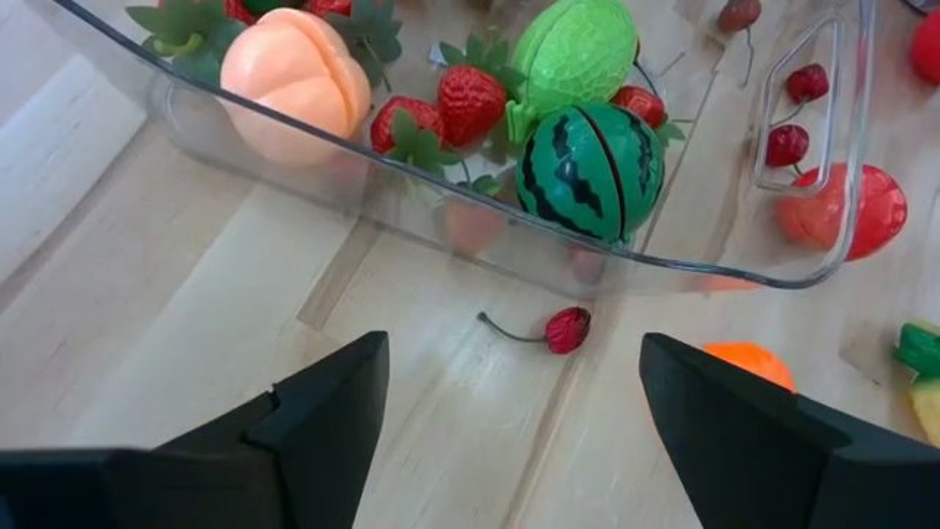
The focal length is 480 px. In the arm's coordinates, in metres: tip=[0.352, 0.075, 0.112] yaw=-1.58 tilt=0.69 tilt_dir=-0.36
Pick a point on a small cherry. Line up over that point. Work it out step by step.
Small cherry: pixel (566, 329)
Spot straight below the gripper: (433, 380)
Error right in the image ≈ 0.057 m
Error up in the image ≈ 0.022 m
Image right, in the arm's axes = (cos(yaw), sin(yaw)) = (cos(-1.58), sin(-1.58)) = (-0.009, -1.000)
Image up, in the arm's axes = (-sin(yaw), cos(yaw)) = (1.000, -0.009)
Move = error right · image right + error up · image up = 0.057 · (-0.009, -1.000) + 0.022 · (1.000, -0.009) = (0.021, -0.057) m
Goal = tip + move = (0.352, 0.075) + (0.021, -0.057) = (0.373, 0.018) m
Length of the move = √(0.021² + (-0.057)²) = 0.061 m
Lined up to begin with (within 0.02 m)? 0.061 ≥ 0.02, so no
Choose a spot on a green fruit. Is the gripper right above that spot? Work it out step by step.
Green fruit: pixel (576, 47)
Spot straight below the gripper: (433, 380)
Error right in the image ≈ 0.050 m
Error up in the image ≈ 0.139 m
Image right, in the arm's axes = (cos(yaw), sin(yaw)) = (cos(-1.58), sin(-1.58)) = (-0.009, -1.000)
Image up, in the arm's axes = (-sin(yaw), cos(yaw)) = (1.000, -0.009)
Move = error right · image right + error up · image up = 0.050 · (-0.009, -1.000) + 0.139 · (1.000, -0.009) = (0.139, -0.051) m
Goal = tip + move = (0.352, 0.075) + (0.139, -0.051) = (0.491, 0.024) m
Length of the move = √(0.139² + (-0.051)²) = 0.148 m
Lined up (within 0.02 m)? 0.148 ≥ 0.02, so no
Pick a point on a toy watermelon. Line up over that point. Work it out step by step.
Toy watermelon: pixel (589, 171)
Spot straight below the gripper: (433, 380)
Error right in the image ≈ 0.045 m
Error up in the image ≈ 0.073 m
Image right, in the arm's axes = (cos(yaw), sin(yaw)) = (cos(-1.58), sin(-1.58)) = (-0.009, -1.000)
Image up, in the arm's axes = (-sin(yaw), cos(yaw)) = (1.000, -0.009)
Move = error right · image right + error up · image up = 0.045 · (-0.009, -1.000) + 0.073 · (1.000, -0.009) = (0.073, -0.046) m
Goal = tip + move = (0.352, 0.075) + (0.073, -0.046) = (0.425, 0.029) m
Length of the move = √(0.073² + (-0.046)²) = 0.086 m
Lined up to begin with (within 0.02 m)? 0.086 ≥ 0.02, so no
